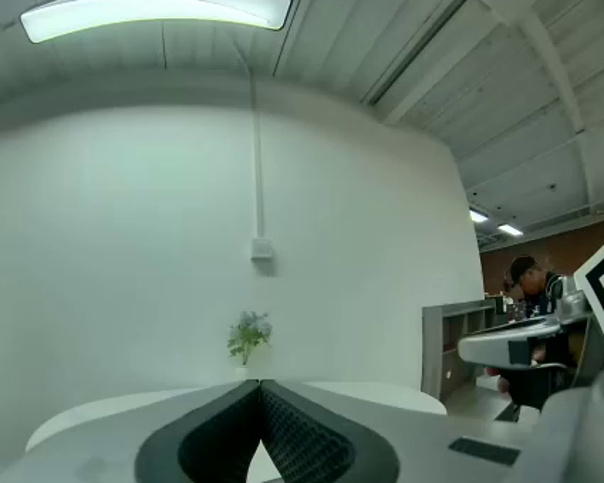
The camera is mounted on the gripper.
The scene depth at the surface at [331, 355] is 89.5 centimeters.
The surface at [391, 266] lies at a distance from the surface at [380, 220] of about 25.8 centimeters.
Between the surface at [391, 266] and the surface at [124, 391], the one lying at greater depth is the surface at [391, 266].
From the camera's viewpoint, the closer of the surface at [203, 382] and the surface at [134, 188] is the surface at [203, 382].
The segment joining the surface at [331, 355] and the surface at [134, 188] has a length of 116.4 centimeters.
A string stretched from the surface at [203, 382] to the surface at [425, 331] would measure 120.3 centimeters.
The surface at [380, 220] lies at roughly 123.0 centimeters from the camera.
